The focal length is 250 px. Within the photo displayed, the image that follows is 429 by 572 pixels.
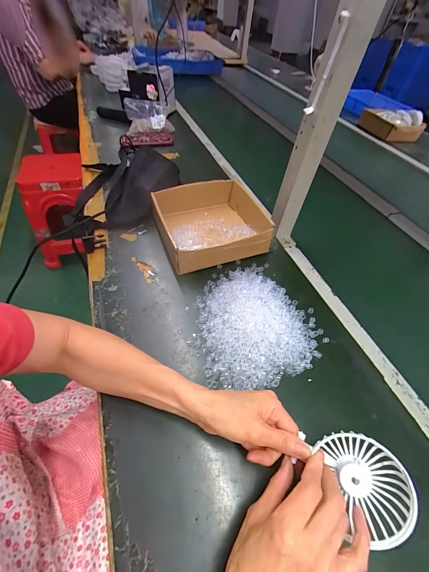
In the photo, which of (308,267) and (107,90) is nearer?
(308,267)

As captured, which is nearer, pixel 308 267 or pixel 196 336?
pixel 196 336

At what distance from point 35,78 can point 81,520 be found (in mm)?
1881

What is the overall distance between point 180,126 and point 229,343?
91.6cm

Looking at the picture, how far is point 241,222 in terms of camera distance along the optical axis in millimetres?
594

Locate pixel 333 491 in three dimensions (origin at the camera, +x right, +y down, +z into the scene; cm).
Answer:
(10.6, 18.2, 22.4)

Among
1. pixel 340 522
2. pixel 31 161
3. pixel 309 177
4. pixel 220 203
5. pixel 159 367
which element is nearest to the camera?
pixel 340 522

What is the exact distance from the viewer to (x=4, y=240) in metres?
1.62

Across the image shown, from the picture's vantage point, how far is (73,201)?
118.1cm

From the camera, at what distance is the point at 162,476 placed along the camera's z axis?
296 mm

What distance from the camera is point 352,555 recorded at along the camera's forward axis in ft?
0.69

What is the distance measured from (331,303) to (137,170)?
513 millimetres

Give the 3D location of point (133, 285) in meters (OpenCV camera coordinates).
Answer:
(-0.149, -0.001, 0.463)

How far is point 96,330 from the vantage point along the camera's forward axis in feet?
1.13

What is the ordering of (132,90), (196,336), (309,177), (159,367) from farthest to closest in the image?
1. (132,90)
2. (309,177)
3. (196,336)
4. (159,367)

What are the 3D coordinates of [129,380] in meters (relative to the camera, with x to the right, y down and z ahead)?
(-0.103, 0.115, 0.307)

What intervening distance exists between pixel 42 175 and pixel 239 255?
1111 mm

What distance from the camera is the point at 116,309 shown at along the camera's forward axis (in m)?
0.43

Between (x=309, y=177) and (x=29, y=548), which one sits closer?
(x=29, y=548)

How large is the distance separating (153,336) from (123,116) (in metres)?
0.90

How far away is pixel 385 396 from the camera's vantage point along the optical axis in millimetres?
363

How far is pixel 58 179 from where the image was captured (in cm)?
111.5

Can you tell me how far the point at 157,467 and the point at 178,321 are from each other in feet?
0.66
